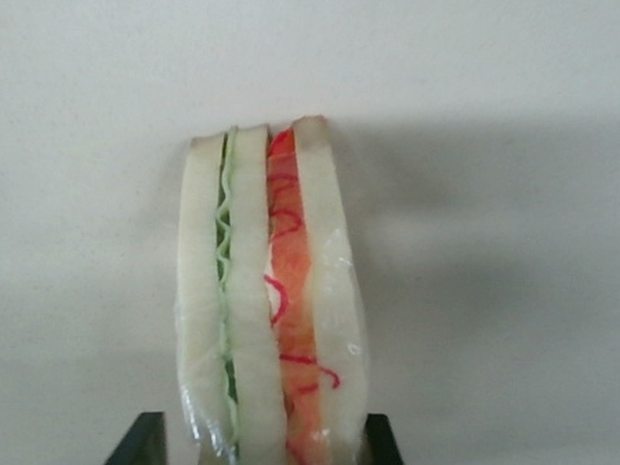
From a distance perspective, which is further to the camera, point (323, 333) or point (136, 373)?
point (136, 373)

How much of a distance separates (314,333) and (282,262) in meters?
0.022

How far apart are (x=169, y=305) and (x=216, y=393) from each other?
7.8 cm

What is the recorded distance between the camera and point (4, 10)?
171mm

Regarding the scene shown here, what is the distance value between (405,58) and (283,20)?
4.1cm

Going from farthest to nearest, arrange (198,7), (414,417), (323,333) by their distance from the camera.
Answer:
1. (414,417)
2. (198,7)
3. (323,333)

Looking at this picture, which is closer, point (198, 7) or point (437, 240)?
point (198, 7)

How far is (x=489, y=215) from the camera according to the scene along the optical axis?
0.194 meters

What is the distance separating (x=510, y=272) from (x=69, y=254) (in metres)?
0.164

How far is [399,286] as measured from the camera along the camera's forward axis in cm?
20.1

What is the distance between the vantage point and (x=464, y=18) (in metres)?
0.175

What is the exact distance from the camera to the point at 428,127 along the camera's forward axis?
184mm

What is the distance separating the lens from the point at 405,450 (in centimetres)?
22.5

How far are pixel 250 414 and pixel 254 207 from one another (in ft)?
0.195

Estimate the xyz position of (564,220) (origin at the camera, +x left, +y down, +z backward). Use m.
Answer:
(-0.092, -0.004, -0.195)

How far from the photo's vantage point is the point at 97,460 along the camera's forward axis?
0.733 feet

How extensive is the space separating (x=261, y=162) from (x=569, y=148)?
10.7cm

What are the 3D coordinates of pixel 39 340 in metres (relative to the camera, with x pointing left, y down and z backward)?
(0.106, 0.042, -0.206)

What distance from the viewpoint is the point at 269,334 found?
13.6 centimetres

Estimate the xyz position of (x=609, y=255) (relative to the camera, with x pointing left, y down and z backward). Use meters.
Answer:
(-0.112, 0.009, -0.199)

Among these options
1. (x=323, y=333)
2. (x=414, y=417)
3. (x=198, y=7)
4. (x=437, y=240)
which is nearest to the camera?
(x=323, y=333)

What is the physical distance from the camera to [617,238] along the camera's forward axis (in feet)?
0.648

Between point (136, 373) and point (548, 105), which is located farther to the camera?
point (136, 373)
